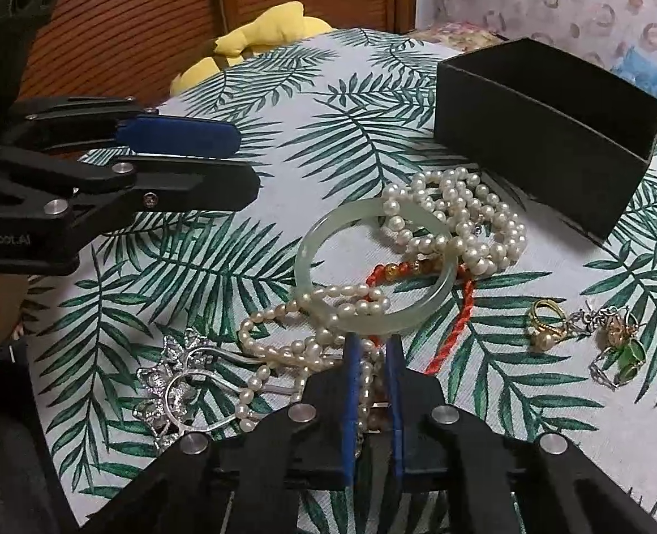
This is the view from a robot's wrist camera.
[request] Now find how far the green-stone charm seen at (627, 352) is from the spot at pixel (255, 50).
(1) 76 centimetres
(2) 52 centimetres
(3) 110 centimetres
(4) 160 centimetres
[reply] (1)
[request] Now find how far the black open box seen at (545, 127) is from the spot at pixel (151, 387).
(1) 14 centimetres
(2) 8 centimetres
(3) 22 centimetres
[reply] (3)
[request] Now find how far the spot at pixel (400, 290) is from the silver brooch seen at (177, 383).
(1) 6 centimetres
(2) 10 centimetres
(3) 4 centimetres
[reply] (2)
